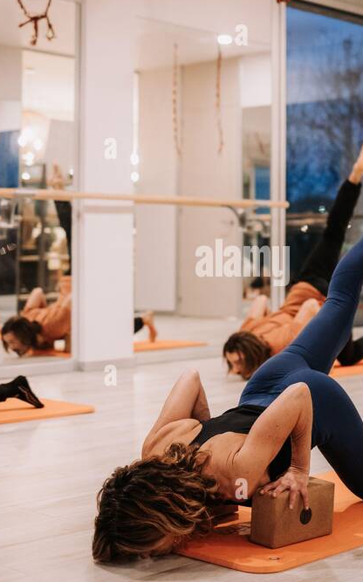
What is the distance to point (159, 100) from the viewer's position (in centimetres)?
709

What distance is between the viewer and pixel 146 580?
2523 millimetres

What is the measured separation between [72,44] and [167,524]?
4.69m

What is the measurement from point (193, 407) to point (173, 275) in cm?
433

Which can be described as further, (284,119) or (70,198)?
(284,119)

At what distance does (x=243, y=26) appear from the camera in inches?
300

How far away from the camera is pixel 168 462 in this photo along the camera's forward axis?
2523 millimetres

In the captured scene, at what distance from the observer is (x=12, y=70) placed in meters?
6.23

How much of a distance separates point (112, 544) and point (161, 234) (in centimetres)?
475

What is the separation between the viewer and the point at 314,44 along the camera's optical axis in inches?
333

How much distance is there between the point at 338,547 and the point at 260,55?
5.61 meters

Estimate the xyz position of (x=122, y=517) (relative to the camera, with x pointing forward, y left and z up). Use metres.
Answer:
(2.50, 0.14, -0.55)

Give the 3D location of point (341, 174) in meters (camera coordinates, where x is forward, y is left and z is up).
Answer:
(8.67, -1.36, 1.00)

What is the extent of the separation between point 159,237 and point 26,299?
3.80ft

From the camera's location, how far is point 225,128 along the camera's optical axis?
752 centimetres

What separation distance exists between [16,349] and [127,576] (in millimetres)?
3966

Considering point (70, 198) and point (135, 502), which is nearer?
point (135, 502)

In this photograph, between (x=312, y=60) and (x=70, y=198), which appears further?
(x=312, y=60)

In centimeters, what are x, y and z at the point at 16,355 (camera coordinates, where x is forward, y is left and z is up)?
(648, 103, -40)

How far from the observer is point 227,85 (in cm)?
752

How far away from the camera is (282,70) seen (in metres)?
7.94

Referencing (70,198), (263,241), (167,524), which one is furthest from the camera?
(263,241)

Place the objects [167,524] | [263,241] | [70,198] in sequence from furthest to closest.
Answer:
[263,241] > [70,198] > [167,524]
